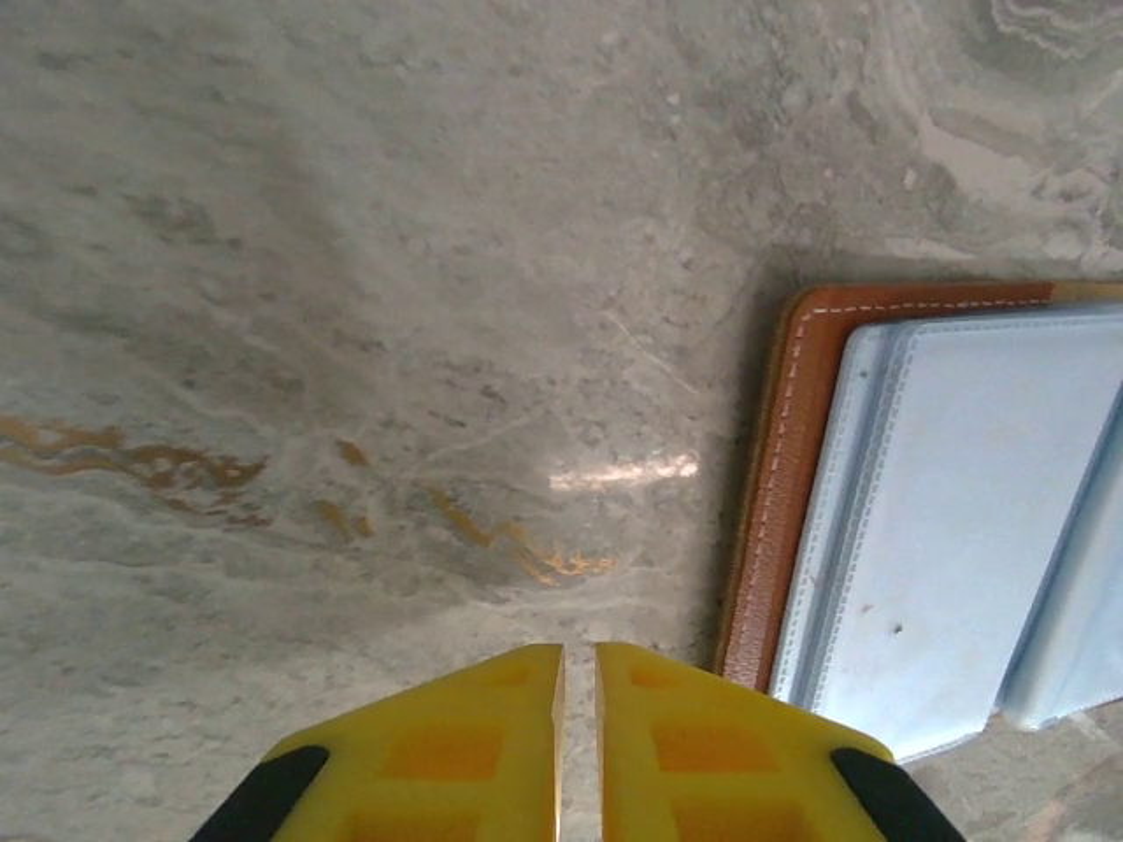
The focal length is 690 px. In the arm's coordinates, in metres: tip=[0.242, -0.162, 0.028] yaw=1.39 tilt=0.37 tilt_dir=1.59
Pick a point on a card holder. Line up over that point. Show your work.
Card holder: pixel (992, 407)
Going straight down, the gripper lands at: (540, 606)
Offset right in the image ≈ 0.074 m
Offset up in the image ≈ 0.027 m
Image right, in the arm's axes = (cos(yaw), sin(yaw)) = (cos(1.39), sin(1.39)) = (0.180, 0.984)
Image up, in the arm's axes = (-sin(yaw), cos(yaw)) = (-0.984, 0.180)
Move = offset right × image right + offset up × image up = 0.074 × (0.180, 0.984) + 0.027 × (-0.984, 0.180) = (-0.013, 0.078) m
New position = tip + move = (0.242, -0.162) + (-0.013, 0.078) = (0.229, -0.084) m
Distance to move = √((-0.013)² + 0.078²) = 0.079 m
Lined up before moving (within 0.02 m)? 0.079 ≥ 0.02, so no
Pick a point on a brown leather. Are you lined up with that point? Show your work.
Brown leather: pixel (825, 314)
Going straight down, the gripper lands at: (540, 606)
Offset right in the image ≈ 0.041 m
Offset up in the image ≈ 0.045 m
Image right, in the arm's axes = (cos(yaw), sin(yaw)) = (cos(1.39), sin(1.39)) = (0.180, 0.984)
Image up, in the arm's axes = (-sin(yaw), cos(yaw)) = (-0.984, 0.180)
Move = offset right × image right + offset up × image up = 0.041 × (0.180, 0.984) + 0.045 × (-0.984, 0.180) = (-0.037, 0.048) m
New position = tip + move = (0.242, -0.162) + (-0.037, 0.048) = (0.205, -0.114) m
Distance to move = √((-0.037)² + 0.048²) = 0.061 m
Lined up (within 0.02 m)? 0.061 ≥ 0.02, so no
